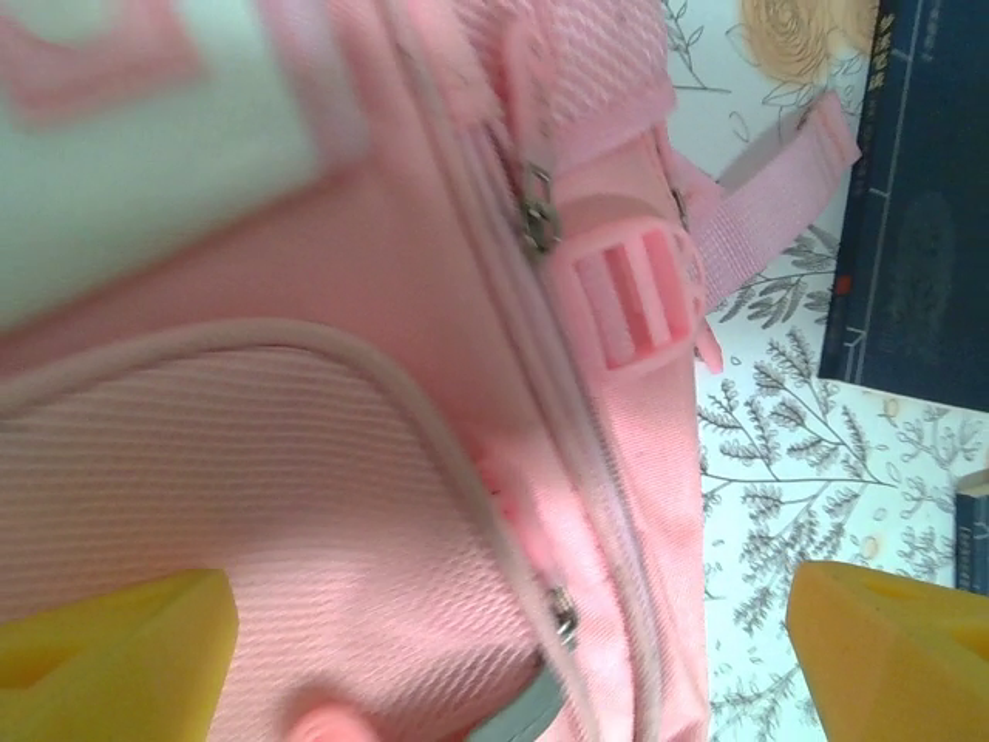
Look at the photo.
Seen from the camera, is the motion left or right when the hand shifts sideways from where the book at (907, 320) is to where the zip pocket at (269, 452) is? Left
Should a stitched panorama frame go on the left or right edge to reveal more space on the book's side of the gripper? Right
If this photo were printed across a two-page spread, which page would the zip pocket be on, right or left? Left
